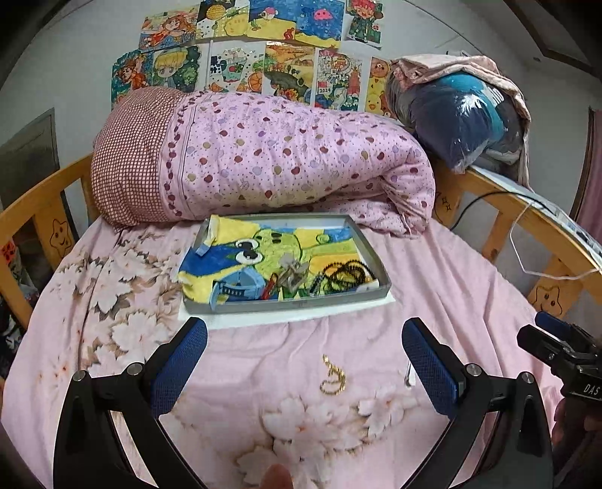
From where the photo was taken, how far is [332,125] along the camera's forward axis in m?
0.511

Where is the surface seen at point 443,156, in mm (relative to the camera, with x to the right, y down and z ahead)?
(385, -265, 505)

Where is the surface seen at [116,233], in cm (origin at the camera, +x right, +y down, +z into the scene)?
(-49.7, -5.5, 46.8)

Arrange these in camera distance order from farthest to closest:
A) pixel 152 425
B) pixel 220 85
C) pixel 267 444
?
pixel 220 85 → pixel 267 444 → pixel 152 425

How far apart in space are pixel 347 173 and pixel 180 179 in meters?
0.367

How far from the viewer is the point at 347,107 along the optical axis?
108.9 cm

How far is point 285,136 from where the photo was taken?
1.570 ft

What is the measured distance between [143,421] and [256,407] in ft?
0.782

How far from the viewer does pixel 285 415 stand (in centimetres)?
22.8

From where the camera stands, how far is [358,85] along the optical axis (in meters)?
1.022

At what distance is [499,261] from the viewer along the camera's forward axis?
44.4cm

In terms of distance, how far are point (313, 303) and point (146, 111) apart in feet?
2.095

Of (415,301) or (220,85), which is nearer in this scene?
(415,301)

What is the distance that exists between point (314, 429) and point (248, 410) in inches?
3.24

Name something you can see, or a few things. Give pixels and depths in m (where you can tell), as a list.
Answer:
- grey tray [285, 305]: 0.352 m
- black bead necklace [347, 276]
- rolled pink dotted quilt [263, 158]: 0.461 m
- gold chain [333, 378]
- clear hair clip [294, 274]
- wooden bed rail [500, 187]

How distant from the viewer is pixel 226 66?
0.801 metres

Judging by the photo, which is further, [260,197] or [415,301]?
[260,197]

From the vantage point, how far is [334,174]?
474 millimetres
